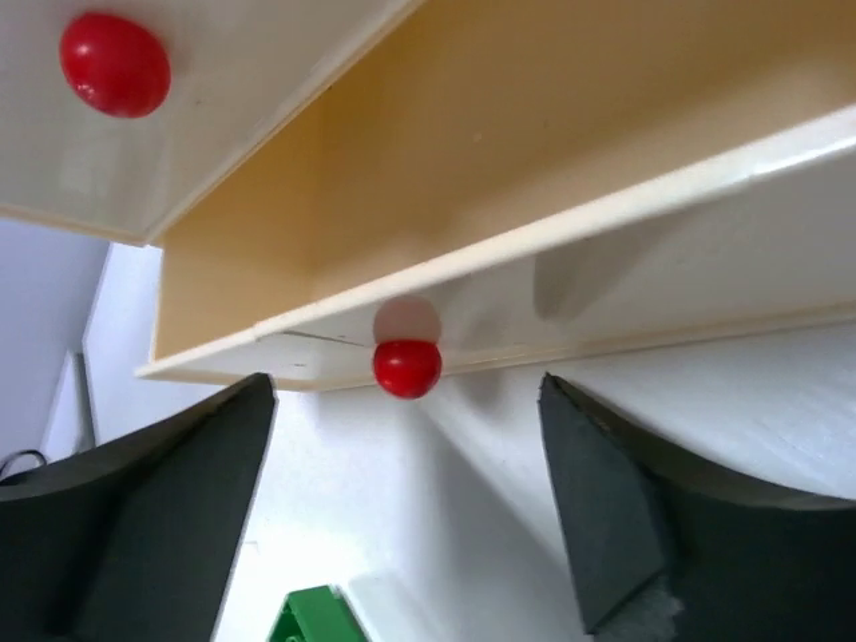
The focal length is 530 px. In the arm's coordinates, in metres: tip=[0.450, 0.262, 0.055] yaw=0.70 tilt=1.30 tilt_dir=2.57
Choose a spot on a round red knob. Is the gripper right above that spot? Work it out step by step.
Round red knob: pixel (114, 60)
Where the gripper would land: (406, 387)
Offset right in the image ≈ 0.010 m, after correcting for the viewing angle (in raw pixels, the point is left of the landing spot)
Offset up in the image ≈ 0.052 m
Image right, in the arm's axes = (cos(yaw), sin(yaw)) = (cos(0.70), sin(0.70)) = (0.765, 0.644)
Image up, in the arm's axes = (-sin(yaw), cos(yaw)) = (-0.644, 0.765)
Move = offset right × image right + offset up × image up = 0.010 × (0.765, 0.644) + 0.052 × (-0.644, 0.765) = (-0.026, 0.046) m
Goal = tip + move = (0.450, 0.262) + (-0.026, 0.046) = (0.424, 0.308) m
Length of the move = √((-0.026)² + 0.046²) = 0.053 m
Lined up (within 0.02 m)? 0.053 ≥ 0.02, so no
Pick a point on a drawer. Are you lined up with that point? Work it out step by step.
Drawer: pixel (566, 179)
Where the gripper would land: (406, 387)
Offset right in the image ≈ 0.038 m
Offset up in the image ≈ 0.064 m
Image right, in the arm's axes = (cos(yaw), sin(yaw)) = (cos(0.70), sin(0.70)) = (0.765, 0.644)
Image up, in the arm's axes = (-sin(yaw), cos(yaw)) = (-0.644, 0.765)
Move = offset right × image right + offset up × image up = 0.038 × (0.765, 0.644) + 0.064 × (-0.644, 0.765) = (-0.012, 0.073) m
Goal = tip + move = (0.450, 0.262) + (-0.012, 0.073) = (0.438, 0.335) m
Length of the move = √((-0.012)² + 0.073²) = 0.074 m
Lined up (within 0.02 m)? 0.074 ≥ 0.02, so no
